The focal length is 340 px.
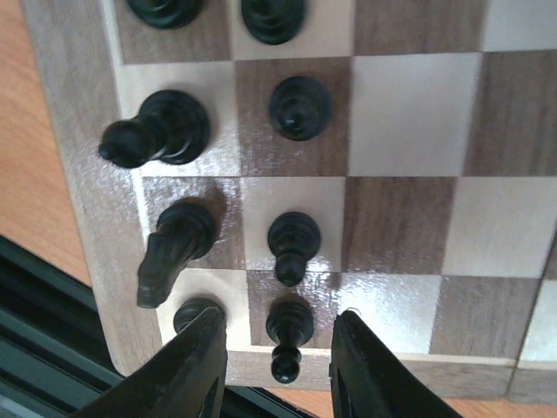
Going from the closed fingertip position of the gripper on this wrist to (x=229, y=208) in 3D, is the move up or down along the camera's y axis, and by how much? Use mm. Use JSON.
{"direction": "up", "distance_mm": 34}

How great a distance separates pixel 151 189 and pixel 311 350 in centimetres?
7.5

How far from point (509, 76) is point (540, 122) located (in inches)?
0.57

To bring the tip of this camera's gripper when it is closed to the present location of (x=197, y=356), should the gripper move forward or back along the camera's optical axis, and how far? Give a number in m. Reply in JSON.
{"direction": "back", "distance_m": 0.030}

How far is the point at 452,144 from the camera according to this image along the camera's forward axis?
8.8cm

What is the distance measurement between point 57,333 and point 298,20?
179 mm

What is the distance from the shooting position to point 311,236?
0.096 metres

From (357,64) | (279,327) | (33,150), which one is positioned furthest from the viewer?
(33,150)

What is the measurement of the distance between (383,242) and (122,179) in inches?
3.13

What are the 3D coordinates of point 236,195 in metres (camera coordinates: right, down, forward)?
(-0.012, -0.004, 0.099)

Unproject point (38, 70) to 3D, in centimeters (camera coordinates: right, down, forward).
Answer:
(-6.6, -3.8, 9.2)

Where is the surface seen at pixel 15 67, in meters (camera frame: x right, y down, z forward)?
(-0.091, -0.048, 0.116)

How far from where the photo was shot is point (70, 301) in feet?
0.586

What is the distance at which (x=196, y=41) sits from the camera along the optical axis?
85 mm

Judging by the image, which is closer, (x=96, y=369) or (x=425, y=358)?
(x=425, y=358)

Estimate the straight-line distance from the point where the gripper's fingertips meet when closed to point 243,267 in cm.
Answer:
2.3

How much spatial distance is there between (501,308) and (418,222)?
40 millimetres

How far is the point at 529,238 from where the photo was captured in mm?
95

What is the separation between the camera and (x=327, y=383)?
12.3 cm

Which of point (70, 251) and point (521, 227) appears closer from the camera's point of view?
point (521, 227)

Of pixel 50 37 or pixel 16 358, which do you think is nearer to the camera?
pixel 50 37

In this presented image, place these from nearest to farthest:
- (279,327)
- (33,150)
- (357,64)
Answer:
1. (357,64)
2. (279,327)
3. (33,150)

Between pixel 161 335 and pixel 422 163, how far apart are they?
4.09 inches

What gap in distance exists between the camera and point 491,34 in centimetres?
7.8

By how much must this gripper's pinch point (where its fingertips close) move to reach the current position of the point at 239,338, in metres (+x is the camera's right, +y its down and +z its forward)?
(-0.015, 0.011, 0.023)

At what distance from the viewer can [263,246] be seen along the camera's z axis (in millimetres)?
104

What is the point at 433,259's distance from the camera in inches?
3.95
